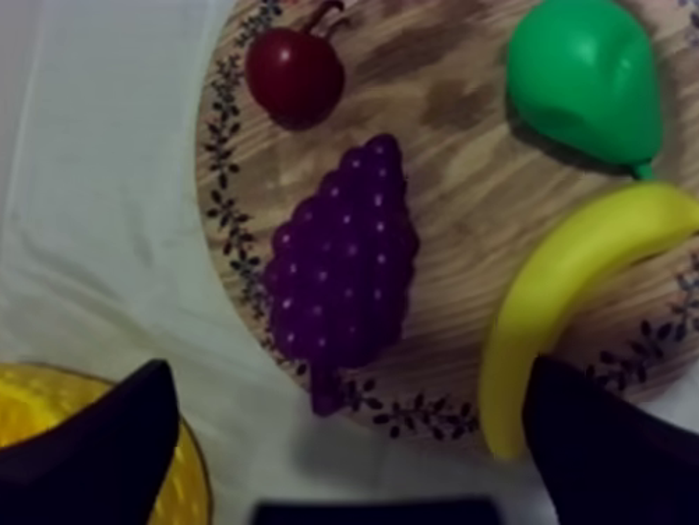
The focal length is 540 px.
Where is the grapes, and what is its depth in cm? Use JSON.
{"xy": [345, 265], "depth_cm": 24.5}
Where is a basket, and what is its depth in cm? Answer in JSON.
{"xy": [24, 420], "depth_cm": 42.1}
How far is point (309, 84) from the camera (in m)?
0.269
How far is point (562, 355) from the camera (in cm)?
24.9
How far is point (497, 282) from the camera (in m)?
0.268
